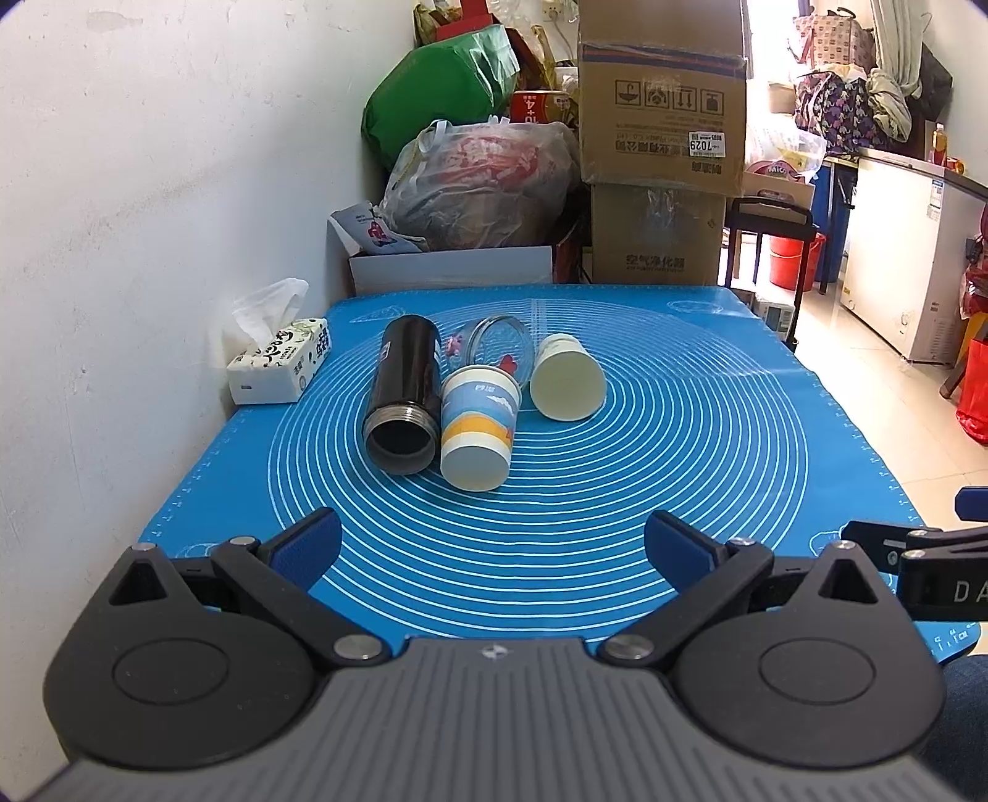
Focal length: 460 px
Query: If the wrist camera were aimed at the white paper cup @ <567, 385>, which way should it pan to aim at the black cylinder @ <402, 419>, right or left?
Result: left
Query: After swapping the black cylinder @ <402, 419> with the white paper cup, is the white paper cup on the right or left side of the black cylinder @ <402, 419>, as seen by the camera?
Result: left
